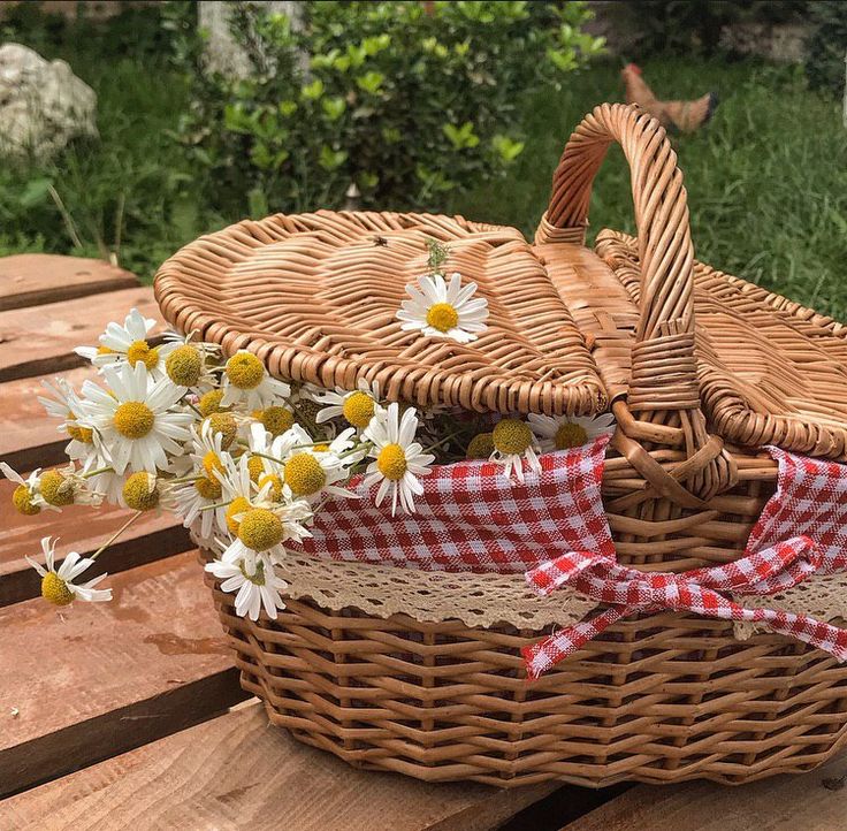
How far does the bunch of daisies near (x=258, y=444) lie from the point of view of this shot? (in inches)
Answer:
24.6 inches.
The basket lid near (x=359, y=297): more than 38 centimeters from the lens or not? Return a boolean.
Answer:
True
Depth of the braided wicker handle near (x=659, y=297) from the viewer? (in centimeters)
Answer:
64.9 centimeters.
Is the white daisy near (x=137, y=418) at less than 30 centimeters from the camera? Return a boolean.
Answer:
False
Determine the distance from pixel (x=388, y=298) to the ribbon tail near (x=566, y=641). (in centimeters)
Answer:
17.2 centimeters.
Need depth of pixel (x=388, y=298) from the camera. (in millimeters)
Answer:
714 millimeters.
